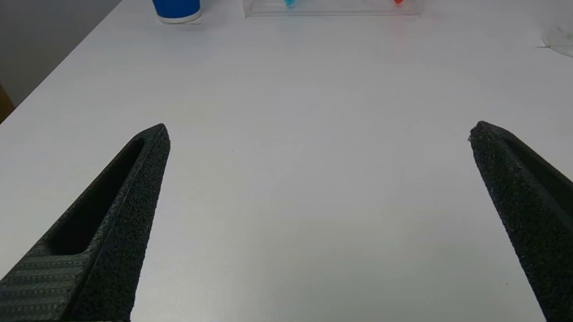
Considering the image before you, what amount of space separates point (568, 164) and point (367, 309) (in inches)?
8.10

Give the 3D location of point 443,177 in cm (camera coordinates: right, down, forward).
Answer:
(11.9, 1.2, 29.0)

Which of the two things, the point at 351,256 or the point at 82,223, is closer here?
the point at 82,223

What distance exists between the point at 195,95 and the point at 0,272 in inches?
8.32

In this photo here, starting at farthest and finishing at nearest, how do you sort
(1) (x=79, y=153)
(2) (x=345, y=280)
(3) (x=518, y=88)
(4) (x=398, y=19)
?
1. (4) (x=398, y=19)
2. (3) (x=518, y=88)
3. (1) (x=79, y=153)
4. (2) (x=345, y=280)

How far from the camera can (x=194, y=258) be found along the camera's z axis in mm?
248

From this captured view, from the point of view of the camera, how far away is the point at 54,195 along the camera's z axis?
0.293 m

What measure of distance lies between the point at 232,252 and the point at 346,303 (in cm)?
7.8

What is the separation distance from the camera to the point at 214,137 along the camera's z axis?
0.333 meters

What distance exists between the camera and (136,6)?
55.5 centimetres

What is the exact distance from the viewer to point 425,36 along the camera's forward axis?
18.05 inches

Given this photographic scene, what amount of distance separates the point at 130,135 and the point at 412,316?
0.872 ft

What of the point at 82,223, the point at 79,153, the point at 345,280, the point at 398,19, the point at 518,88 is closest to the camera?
the point at 82,223

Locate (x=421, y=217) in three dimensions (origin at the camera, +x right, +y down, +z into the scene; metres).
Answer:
(0.093, 0.039, 0.263)

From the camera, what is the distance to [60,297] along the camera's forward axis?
66 millimetres

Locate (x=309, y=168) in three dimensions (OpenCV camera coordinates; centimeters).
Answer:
(1.9, 0.6, 30.2)

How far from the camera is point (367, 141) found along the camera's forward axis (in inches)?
12.65

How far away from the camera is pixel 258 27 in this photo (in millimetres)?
491

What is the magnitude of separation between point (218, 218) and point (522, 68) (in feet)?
1.160

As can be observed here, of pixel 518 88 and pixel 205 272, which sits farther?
pixel 518 88

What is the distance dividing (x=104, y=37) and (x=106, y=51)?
40 mm

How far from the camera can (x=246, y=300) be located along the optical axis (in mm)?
226

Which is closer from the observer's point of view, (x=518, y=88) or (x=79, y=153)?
(x=79, y=153)
